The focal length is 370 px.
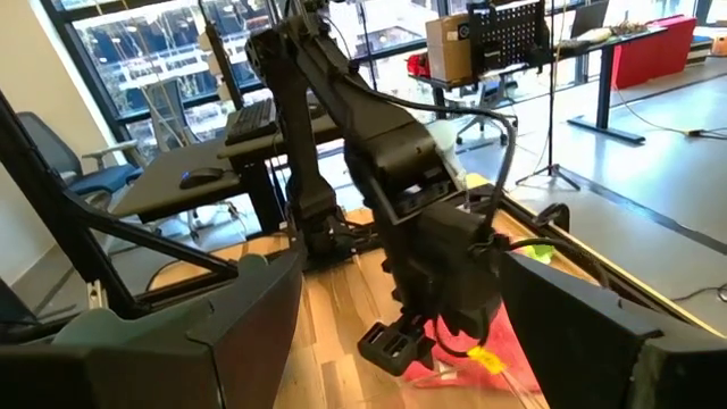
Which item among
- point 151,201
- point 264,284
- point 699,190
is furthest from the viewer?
point 699,190

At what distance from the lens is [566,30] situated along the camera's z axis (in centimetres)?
273.6

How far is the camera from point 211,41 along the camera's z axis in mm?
2089

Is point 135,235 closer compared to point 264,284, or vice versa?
point 264,284

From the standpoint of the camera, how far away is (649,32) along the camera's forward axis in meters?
2.511

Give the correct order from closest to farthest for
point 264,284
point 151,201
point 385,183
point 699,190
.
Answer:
point 264,284 < point 385,183 < point 151,201 < point 699,190

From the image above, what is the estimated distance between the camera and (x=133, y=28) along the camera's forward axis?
120.96 inches

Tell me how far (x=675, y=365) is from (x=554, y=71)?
2772 millimetres

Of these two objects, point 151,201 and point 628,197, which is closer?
point 151,201

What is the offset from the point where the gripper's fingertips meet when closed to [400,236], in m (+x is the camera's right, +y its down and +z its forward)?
(0.015, 0.010, 0.215)

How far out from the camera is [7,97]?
8.979 ft

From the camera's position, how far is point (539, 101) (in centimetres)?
371.9

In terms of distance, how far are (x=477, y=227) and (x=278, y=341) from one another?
0.683 ft

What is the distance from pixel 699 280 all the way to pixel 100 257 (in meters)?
2.106

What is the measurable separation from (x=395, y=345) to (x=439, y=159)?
18.2cm

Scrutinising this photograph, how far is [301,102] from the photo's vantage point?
512 mm

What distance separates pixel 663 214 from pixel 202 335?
2.544 m

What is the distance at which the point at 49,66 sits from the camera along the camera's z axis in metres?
2.808

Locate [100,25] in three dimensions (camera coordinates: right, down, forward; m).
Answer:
(-2.234, -1.473, 3.008)

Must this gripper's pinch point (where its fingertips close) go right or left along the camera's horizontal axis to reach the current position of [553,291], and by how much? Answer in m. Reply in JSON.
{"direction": "right", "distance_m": 0.029}

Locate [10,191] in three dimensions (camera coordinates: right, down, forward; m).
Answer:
(-2.791, -0.097, 2.825)

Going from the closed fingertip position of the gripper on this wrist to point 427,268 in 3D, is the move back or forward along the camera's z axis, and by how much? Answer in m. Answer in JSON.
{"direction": "forward", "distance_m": 0.190}

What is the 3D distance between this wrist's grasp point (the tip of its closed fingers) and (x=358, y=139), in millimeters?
222

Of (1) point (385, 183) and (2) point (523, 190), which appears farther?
(2) point (523, 190)

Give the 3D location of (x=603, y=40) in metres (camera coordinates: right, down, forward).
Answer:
(1.558, -1.096, 2.441)

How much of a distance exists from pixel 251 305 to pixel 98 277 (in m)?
0.684

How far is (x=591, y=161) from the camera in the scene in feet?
8.891
